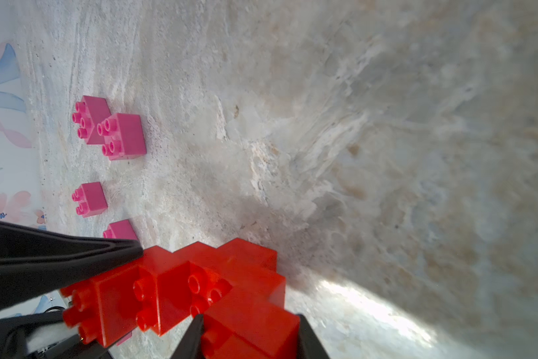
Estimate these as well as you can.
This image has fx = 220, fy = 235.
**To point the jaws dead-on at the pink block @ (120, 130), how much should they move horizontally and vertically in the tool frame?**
Left by 110 mm, up by 54 mm.

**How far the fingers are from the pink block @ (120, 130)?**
170 mm.

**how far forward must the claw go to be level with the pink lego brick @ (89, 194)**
169 mm.

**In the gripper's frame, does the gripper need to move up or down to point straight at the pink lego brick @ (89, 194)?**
Down.

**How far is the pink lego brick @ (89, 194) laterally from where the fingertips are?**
Left by 194 mm.

